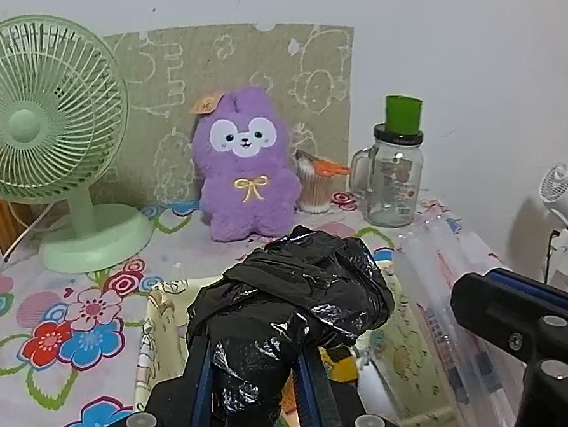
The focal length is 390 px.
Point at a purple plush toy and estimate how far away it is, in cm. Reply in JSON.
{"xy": [241, 142], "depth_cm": 51.3}
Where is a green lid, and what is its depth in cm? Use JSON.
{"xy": [403, 111], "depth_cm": 47.2}
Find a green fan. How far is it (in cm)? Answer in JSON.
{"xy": [36, 94], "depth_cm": 32.2}
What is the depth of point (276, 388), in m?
0.10
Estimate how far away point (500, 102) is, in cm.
60.9
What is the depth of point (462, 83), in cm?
58.7
